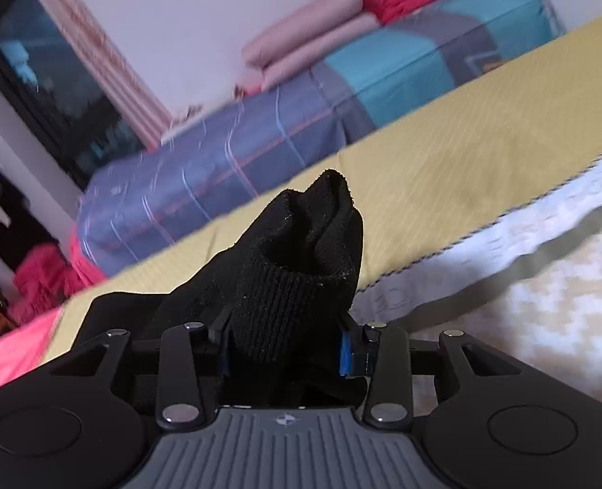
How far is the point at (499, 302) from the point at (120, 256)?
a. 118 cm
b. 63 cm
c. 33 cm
a
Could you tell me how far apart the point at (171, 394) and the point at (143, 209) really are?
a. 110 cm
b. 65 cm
a
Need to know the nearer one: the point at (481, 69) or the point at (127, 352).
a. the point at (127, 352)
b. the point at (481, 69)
a
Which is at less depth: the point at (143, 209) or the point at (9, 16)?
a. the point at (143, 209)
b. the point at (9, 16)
a
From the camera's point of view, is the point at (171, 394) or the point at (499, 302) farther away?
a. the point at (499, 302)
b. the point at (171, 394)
a
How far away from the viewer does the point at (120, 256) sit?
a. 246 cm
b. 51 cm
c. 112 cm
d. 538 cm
c
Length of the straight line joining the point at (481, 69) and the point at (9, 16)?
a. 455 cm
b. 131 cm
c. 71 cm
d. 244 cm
d
